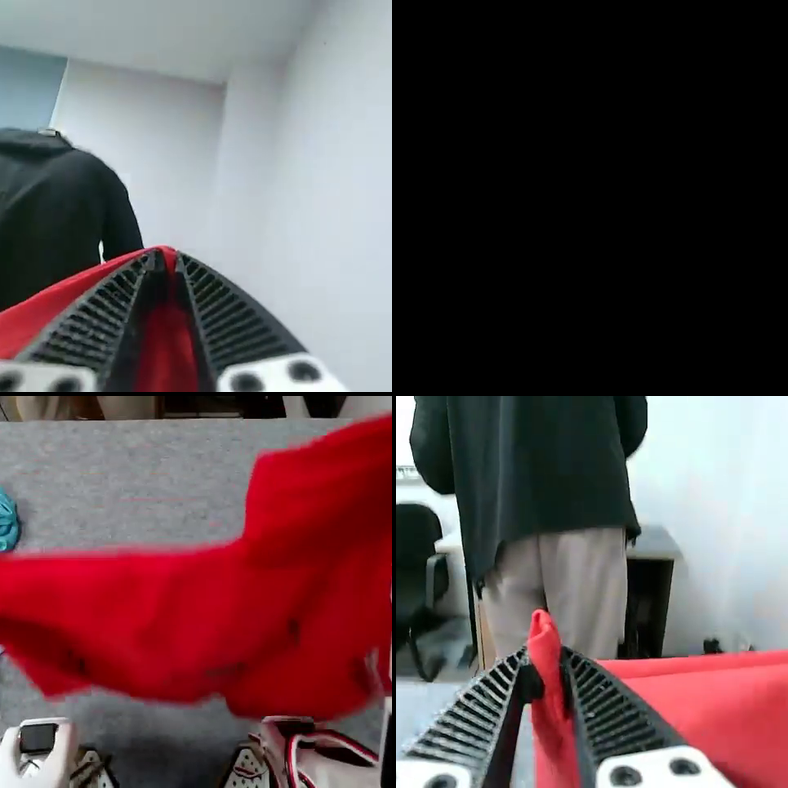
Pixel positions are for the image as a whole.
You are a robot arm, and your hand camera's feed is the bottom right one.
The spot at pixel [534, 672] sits 11.9 centimeters from the camera.
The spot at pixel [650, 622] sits 164.1 centimeters from the camera.
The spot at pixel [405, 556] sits 199.3 centimeters from the camera.
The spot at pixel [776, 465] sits 121.4 centimeters from the camera.
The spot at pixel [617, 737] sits 8.6 centimeters from the camera.
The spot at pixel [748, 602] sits 142.9 centimeters from the camera.
